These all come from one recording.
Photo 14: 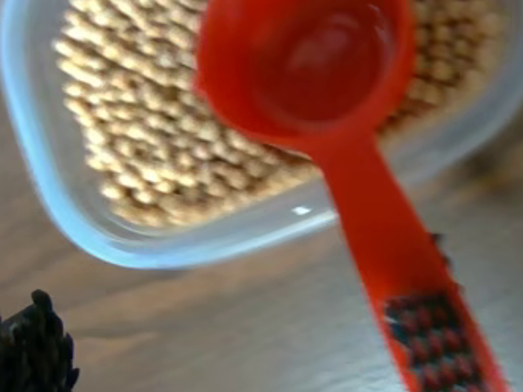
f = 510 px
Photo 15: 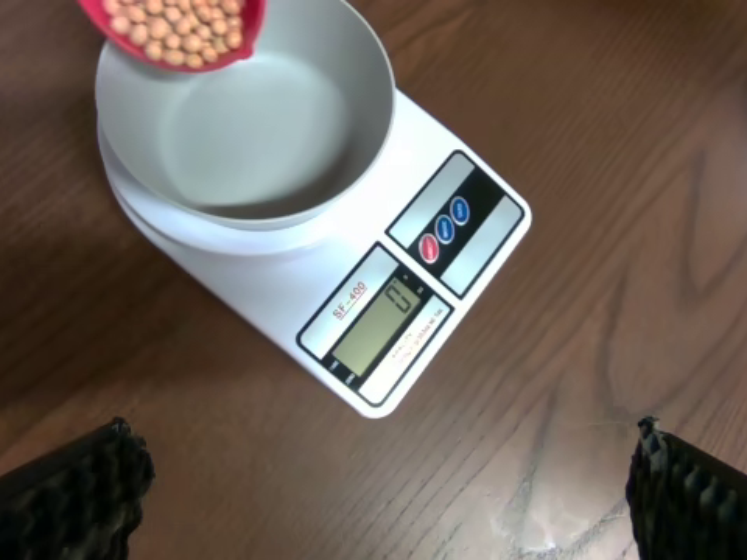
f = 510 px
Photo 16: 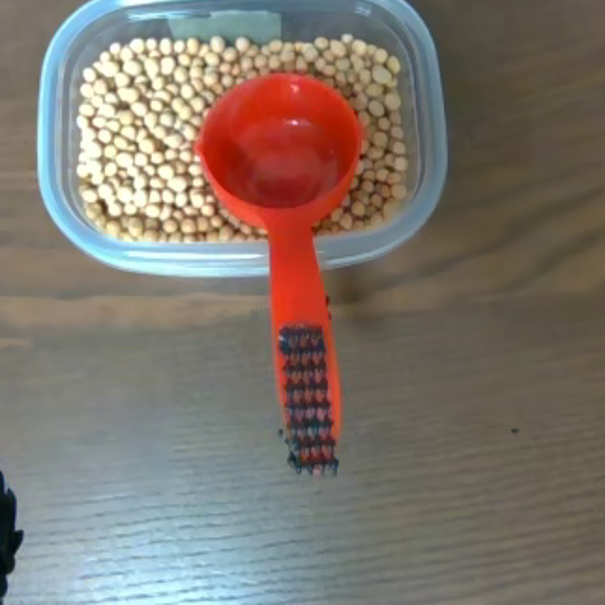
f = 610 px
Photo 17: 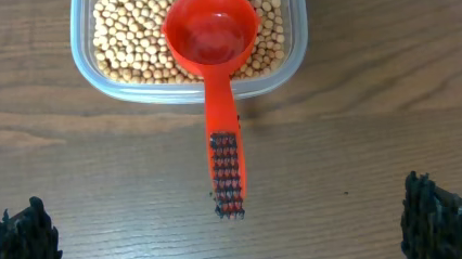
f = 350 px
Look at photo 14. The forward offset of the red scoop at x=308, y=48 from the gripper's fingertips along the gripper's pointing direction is nine centimetres.
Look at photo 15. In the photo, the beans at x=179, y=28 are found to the left of the gripper.
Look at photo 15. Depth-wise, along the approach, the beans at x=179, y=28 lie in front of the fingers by fifteen centimetres.
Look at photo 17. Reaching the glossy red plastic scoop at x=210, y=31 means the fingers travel zero centimetres left, zero centimetres up and nineteen centimetres forward.
